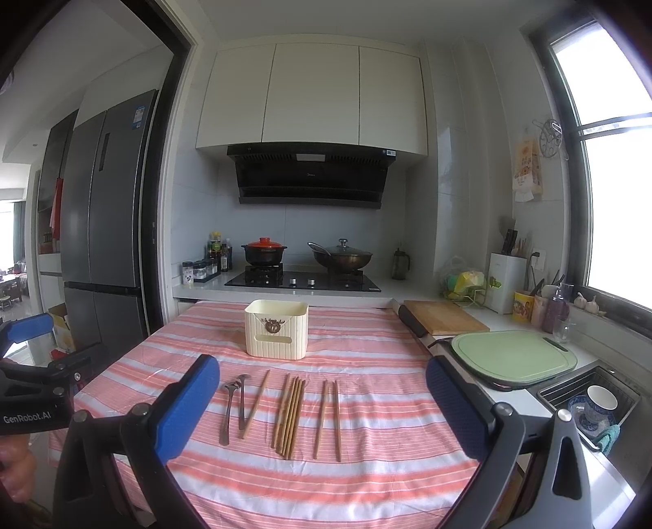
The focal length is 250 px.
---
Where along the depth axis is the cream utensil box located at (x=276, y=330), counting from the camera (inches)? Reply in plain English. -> Somewhere near 24.3 inches.
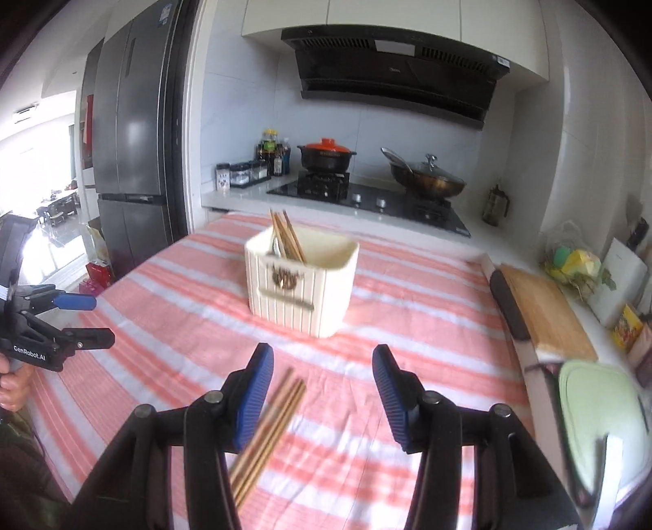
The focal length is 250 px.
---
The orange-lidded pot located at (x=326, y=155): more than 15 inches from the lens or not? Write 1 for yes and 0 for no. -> 1
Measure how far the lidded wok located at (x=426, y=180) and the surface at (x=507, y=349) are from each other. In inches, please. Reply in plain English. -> About 24.5 inches.
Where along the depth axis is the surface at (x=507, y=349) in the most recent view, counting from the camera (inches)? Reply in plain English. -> Around 15.3 inches.
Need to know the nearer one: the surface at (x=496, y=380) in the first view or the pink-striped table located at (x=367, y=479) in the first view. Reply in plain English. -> Looks like the pink-striped table located at (x=367, y=479) in the first view.
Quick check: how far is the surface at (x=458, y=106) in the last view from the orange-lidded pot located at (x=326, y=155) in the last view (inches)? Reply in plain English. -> My estimate is 26.4 inches.
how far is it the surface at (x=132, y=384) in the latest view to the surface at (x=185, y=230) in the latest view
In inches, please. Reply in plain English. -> Estimated: 30.5 inches.
